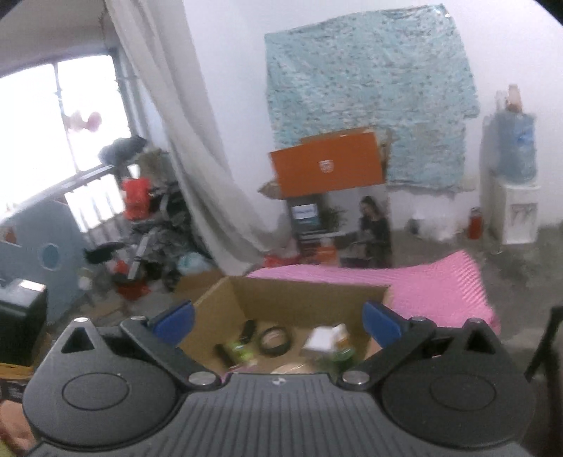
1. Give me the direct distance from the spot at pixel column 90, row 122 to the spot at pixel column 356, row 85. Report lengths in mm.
1897 mm
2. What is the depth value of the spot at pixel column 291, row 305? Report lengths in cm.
43.8 cm
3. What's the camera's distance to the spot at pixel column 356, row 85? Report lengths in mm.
1301 mm
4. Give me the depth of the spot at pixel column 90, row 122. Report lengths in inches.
57.6 in
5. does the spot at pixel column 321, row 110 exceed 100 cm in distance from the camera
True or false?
true
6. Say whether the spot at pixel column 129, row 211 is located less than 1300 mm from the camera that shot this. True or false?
false
